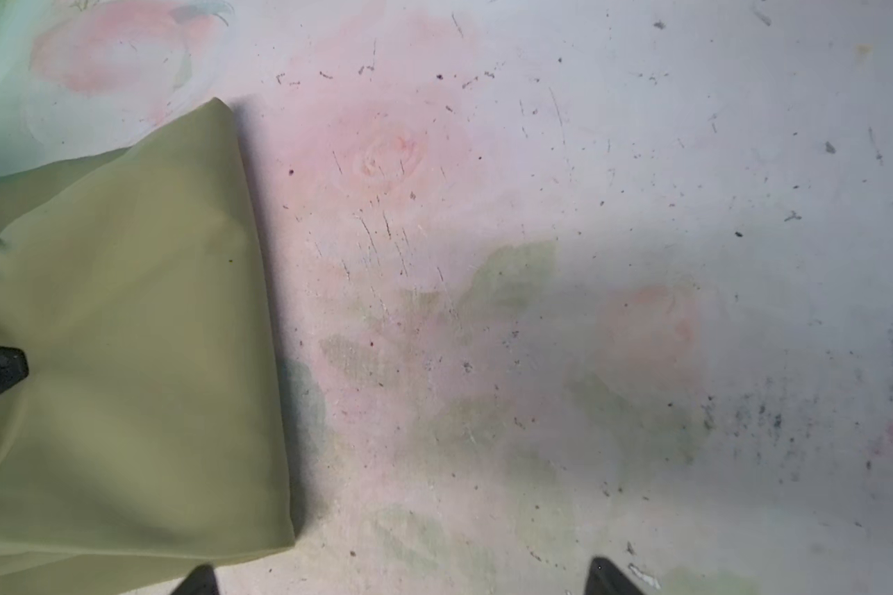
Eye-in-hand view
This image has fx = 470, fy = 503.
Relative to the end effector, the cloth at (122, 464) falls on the left.
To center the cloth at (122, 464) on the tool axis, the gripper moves 5.3 inches left and 3.2 inches down.
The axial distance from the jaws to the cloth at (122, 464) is 4.5 inches.
